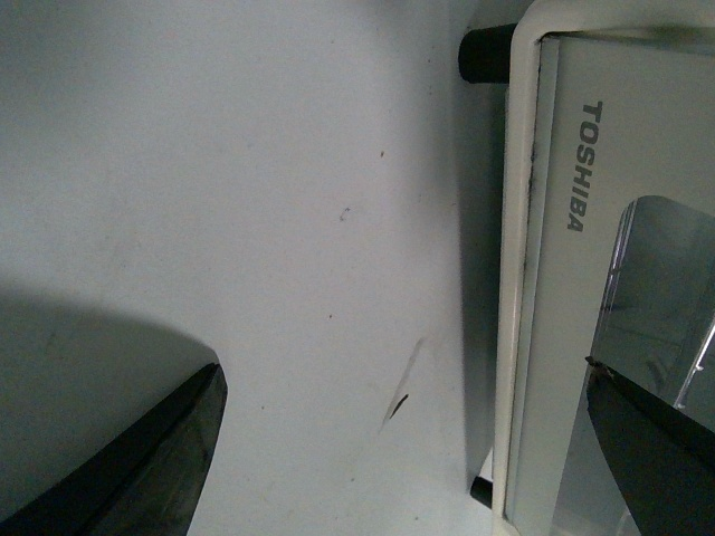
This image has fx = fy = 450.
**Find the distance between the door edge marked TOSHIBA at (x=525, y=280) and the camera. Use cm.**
16.8cm

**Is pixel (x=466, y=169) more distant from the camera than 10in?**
no

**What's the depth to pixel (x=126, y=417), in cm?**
8.6cm

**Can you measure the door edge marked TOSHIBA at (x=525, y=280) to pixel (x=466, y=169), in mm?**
52mm

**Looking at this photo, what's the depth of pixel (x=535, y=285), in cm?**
16.7cm

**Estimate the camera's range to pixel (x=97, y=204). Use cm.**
7.2cm

